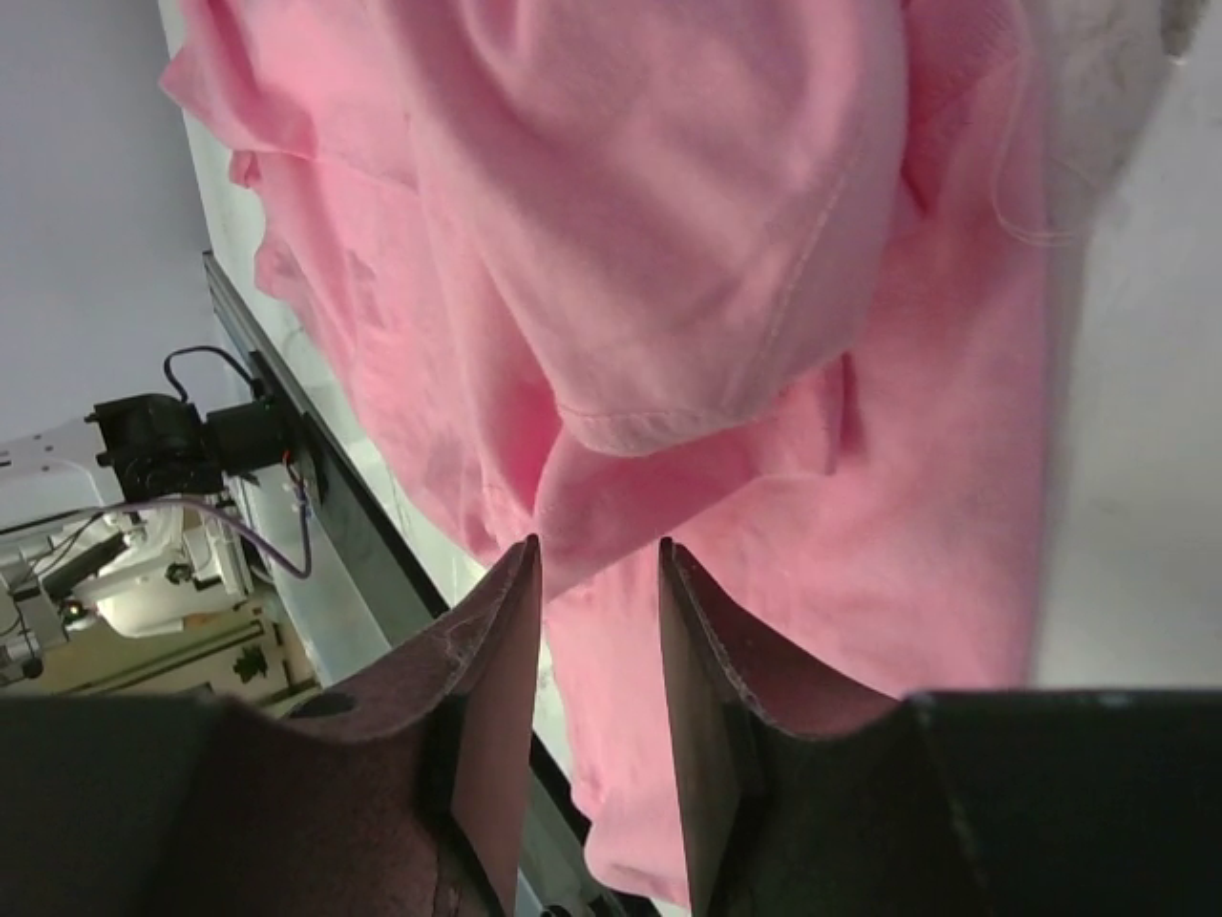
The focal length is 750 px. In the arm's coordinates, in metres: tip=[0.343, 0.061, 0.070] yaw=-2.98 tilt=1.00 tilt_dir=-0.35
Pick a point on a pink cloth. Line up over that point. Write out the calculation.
Pink cloth: pixel (638, 268)
Spot straight below the gripper: (803, 478)
Error right in the image: about 0.009 m (as if seen from straight overhead; perspective puts the point's pixel left of the landing spot)
Error up in the image: about 0.059 m
Image right, in the arm's axes = (cos(yaw), sin(yaw)) = (cos(-2.98), sin(-2.98)) = (-0.987, -0.161)
Image up, in the arm's axes = (-sin(yaw), cos(yaw)) = (0.161, -0.987)
Move = error right * image right + error up * image up = 0.009 * (-0.987, -0.161) + 0.059 * (0.161, -0.987) = (0.001, -0.060) m
Target = tip + move = (0.343, 0.061) + (0.001, -0.060) = (0.344, 0.001) m
Distance to move = sqrt(0.001^2 + (-0.060)^2) = 0.060 m
Already lined up (within 0.02 m)? 0.060 >= 0.02, so no
